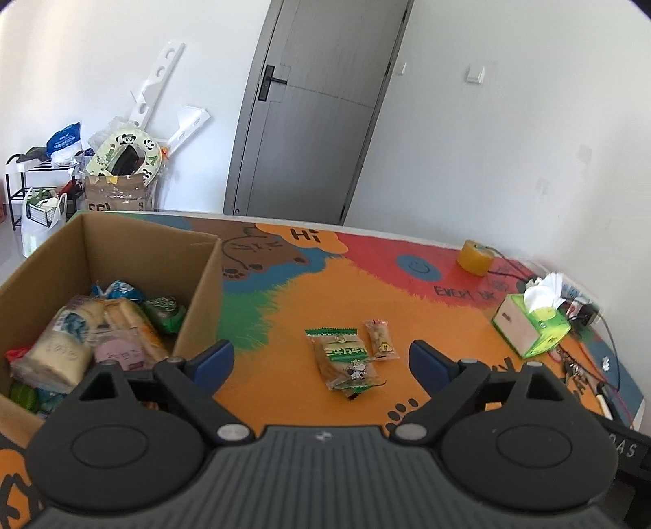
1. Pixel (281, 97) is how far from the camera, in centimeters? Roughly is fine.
About 160 cm.
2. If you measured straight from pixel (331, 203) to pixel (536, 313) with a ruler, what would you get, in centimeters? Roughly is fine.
About 185 cm.
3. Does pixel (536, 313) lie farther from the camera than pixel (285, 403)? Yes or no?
Yes.
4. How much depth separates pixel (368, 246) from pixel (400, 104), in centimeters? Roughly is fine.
About 99 cm.
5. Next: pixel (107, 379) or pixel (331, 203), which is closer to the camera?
Pixel (107, 379).
